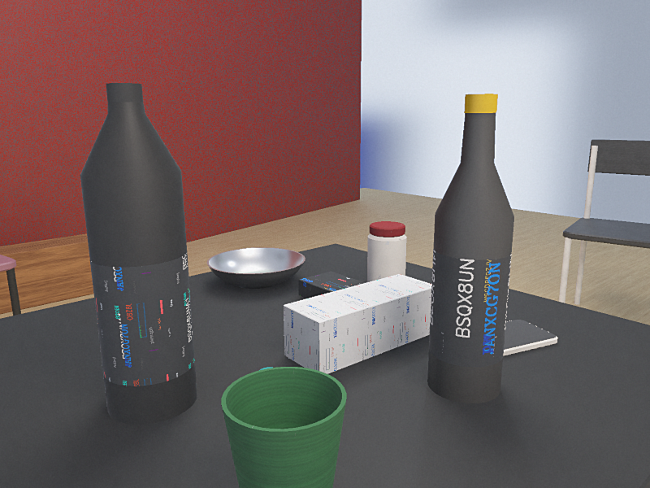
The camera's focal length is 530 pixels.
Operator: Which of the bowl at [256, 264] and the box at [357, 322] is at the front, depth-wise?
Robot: The box.
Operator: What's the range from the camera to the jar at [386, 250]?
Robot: 83.9 centimetres.
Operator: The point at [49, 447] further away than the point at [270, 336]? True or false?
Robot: False.
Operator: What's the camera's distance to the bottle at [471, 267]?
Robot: 50.5 centimetres.
